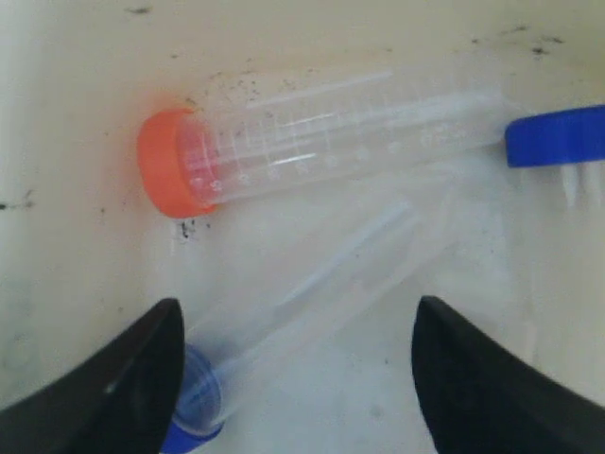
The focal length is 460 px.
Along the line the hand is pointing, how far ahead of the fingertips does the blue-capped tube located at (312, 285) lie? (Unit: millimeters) About 40 mm along the axis.
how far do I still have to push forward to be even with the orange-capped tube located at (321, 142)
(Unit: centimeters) 4.6 cm.
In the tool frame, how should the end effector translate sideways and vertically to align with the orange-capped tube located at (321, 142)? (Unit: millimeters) It's 8 mm right and 39 mm up in the gripper's frame.
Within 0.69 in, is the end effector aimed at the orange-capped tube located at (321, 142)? No.
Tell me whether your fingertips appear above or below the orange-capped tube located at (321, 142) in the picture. The fingertips appear below the orange-capped tube located at (321, 142) in the picture.
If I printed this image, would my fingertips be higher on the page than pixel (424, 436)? Yes.
